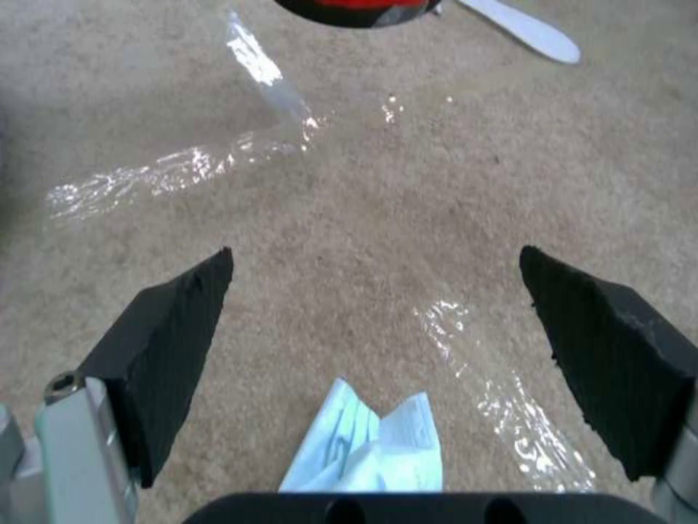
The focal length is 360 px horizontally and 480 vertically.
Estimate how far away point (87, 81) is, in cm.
36.8
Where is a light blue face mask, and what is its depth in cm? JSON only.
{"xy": [379, 459], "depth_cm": 15.6}
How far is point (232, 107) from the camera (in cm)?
38.3
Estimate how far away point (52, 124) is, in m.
0.32
